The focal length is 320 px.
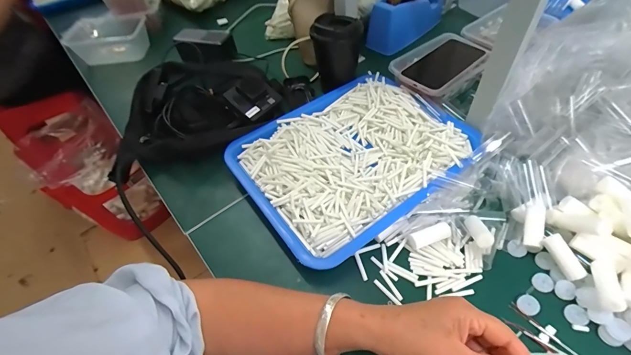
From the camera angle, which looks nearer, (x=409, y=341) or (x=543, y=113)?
(x=409, y=341)

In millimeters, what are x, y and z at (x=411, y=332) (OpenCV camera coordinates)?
(80, 129, 269)

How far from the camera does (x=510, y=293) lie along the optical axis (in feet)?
1.212

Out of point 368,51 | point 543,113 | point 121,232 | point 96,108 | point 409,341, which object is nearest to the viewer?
point 409,341

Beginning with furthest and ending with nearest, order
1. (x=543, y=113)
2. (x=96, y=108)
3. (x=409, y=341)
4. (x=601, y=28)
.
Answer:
(x=96, y=108) > (x=543, y=113) > (x=601, y=28) > (x=409, y=341)

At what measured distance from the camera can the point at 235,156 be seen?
502mm

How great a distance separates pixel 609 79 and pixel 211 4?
2.592 feet

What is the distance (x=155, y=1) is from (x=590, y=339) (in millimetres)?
945

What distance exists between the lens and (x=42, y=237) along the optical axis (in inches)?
49.74

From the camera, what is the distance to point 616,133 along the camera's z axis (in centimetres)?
42.4

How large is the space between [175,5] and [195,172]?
48.3cm

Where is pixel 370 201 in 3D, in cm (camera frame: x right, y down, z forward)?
(7.4, 3.2, 43.9)

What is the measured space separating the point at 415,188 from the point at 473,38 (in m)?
0.389

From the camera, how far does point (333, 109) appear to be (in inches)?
22.26

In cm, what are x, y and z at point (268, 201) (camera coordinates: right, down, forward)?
(-6.4, 3.3, 44.5)

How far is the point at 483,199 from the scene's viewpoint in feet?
1.446

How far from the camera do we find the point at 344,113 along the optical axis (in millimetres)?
561

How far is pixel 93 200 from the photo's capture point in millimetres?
965

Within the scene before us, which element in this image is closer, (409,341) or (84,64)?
(409,341)

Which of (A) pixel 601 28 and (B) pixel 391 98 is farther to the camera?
(B) pixel 391 98

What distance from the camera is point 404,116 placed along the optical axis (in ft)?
1.720

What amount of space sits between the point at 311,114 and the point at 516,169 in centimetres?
31.5

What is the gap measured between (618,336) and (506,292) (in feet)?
0.332
